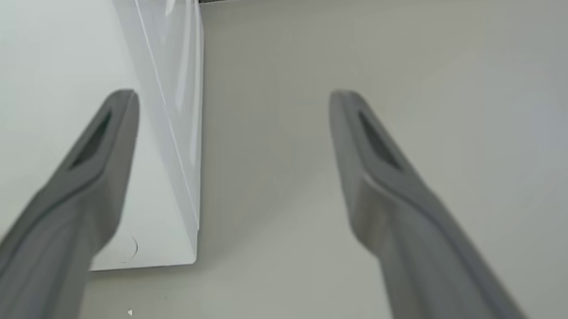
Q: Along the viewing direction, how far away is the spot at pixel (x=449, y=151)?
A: 695 millimetres
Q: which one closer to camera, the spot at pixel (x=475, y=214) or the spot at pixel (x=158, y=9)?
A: The spot at pixel (x=158, y=9)
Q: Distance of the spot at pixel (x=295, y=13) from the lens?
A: 918 millimetres
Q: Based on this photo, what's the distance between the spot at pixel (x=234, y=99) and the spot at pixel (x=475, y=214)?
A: 377 millimetres
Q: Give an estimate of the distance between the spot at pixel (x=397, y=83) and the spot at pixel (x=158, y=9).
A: 457 millimetres
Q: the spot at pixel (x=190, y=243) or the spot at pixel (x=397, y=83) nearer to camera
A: The spot at pixel (x=190, y=243)
